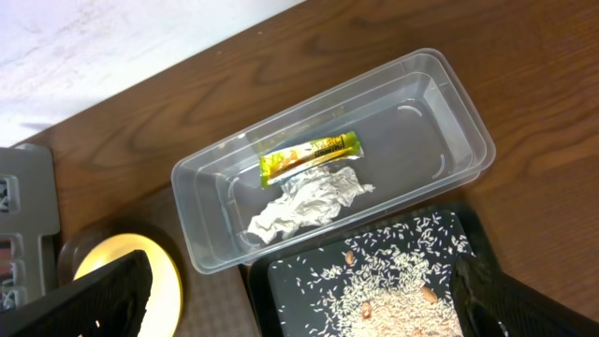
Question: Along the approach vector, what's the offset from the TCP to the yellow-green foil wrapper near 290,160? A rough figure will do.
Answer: 29 cm.

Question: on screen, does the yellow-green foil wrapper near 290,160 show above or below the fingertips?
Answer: Above.

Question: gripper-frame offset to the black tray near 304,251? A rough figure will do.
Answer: 1 cm to the right; 19 cm down; 24 cm forward.

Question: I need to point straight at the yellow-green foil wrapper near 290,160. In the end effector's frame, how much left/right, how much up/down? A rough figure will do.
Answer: 1 cm to the left; 8 cm down.

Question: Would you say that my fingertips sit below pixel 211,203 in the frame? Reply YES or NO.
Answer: YES.

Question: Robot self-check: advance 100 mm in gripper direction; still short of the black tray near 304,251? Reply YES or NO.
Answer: YES.

